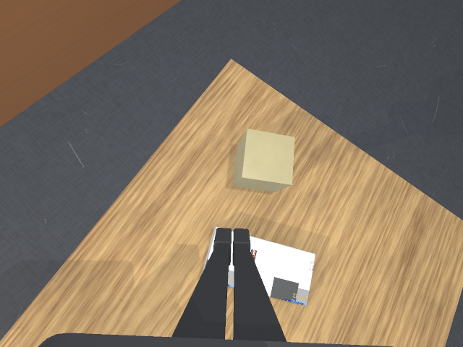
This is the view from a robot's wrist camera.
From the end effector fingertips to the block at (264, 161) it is 109 mm.
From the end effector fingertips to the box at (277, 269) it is 124 mm.
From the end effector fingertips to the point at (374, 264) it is 234 mm.
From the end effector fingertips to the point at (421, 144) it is 344 mm.
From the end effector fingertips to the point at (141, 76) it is 242 mm.
